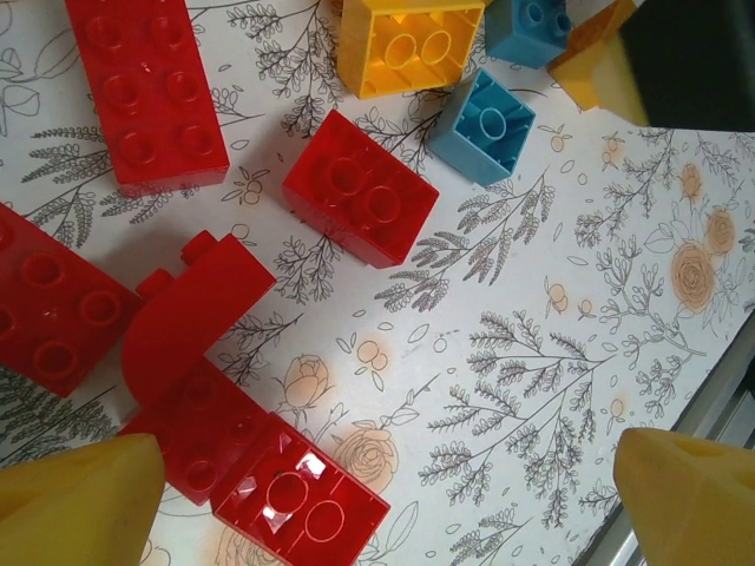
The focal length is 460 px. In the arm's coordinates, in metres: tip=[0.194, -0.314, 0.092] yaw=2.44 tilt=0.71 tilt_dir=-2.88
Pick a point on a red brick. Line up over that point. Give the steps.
Red brick: at (301, 506)
Where the gripper would land: (294, 403)
Error right in the image ~ -0.003 m
Error up in the image ~ -0.029 m
Image right, in the arm's axes = (cos(yaw), sin(yaw)) = (cos(2.44), sin(2.44)) = (-0.764, 0.645)
Image up, in the arm's axes = (-sin(yaw), cos(yaw)) = (-0.645, -0.764)
Move = error right * image right + error up * image up = -0.003 * (-0.764, 0.645) + (-0.029) * (-0.645, -0.764) = (0.021, 0.020) m
Goal = tip + move = (0.194, -0.314) + (0.021, 0.020) = (0.215, -0.294) m
Distance to move = sqrt(0.021**2 + 0.020**2) = 0.029 m
Lined up already (within 0.02 m)? 0.029 >= 0.02, so no
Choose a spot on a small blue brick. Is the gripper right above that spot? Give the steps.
Small blue brick: at (484, 125)
Where the gripper would land: (294, 403)
Error right in the image ~ 0.073 m
Error up in the image ~ 0.107 m
Image right, in the arm's axes = (cos(yaw), sin(yaw)) = (cos(2.44), sin(2.44)) = (-0.764, 0.645)
Image up, in the arm's axes = (-sin(yaw), cos(yaw)) = (-0.645, -0.764)
Move = error right * image right + error up * image up = 0.073 * (-0.764, 0.645) + 0.107 * (-0.645, -0.764) = (-0.125, -0.035) m
Goal = tip + move = (0.194, -0.314) + (-0.125, -0.035) = (0.069, -0.349) m
Distance to move = sqrt((-0.125)**2 + (-0.035)**2) = 0.130 m
Lined up (within 0.02 m)? 0.130 >= 0.02, so no
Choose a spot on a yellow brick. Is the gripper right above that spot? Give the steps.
Yellow brick: at (406, 47)
Where the gripper would land: (294, 403)
Error right in the image ~ 0.033 m
Error up in the image ~ 0.126 m
Image right, in the arm's axes = (cos(yaw), sin(yaw)) = (cos(2.44), sin(2.44)) = (-0.764, 0.645)
Image up, in the arm's axes = (-sin(yaw), cos(yaw)) = (-0.645, -0.764)
Move = error right * image right + error up * image up = 0.033 * (-0.764, 0.645) + 0.126 * (-0.645, -0.764) = (-0.106, -0.075) m
Goal = tip + move = (0.194, -0.314) + (-0.106, -0.075) = (0.088, -0.389) m
Distance to move = sqrt((-0.106)**2 + (-0.075)**2) = 0.130 m
Lined up (within 0.02 m)? 0.130 >= 0.02, so no
